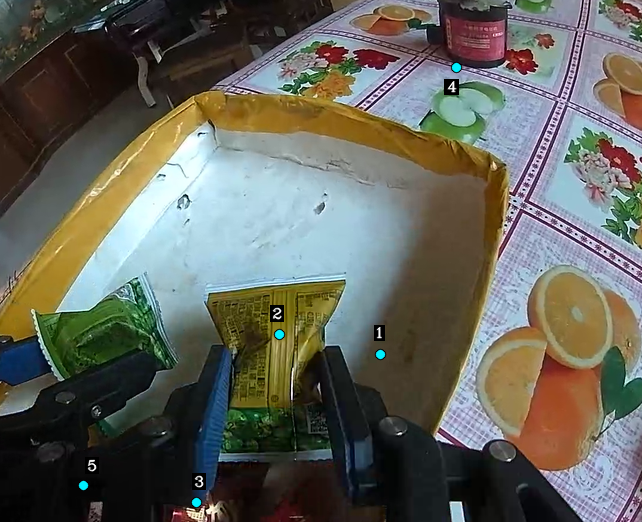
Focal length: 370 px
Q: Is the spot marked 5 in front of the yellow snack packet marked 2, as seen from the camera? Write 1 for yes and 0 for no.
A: 1
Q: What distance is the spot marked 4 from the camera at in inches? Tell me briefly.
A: Depth: 9.7 in.
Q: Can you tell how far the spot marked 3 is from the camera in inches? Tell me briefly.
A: Looks like 2.3 in.
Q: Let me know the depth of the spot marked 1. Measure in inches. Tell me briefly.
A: Roughly 5.6 in.
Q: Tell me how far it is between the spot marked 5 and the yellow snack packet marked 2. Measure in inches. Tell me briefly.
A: 2.9 in or so.
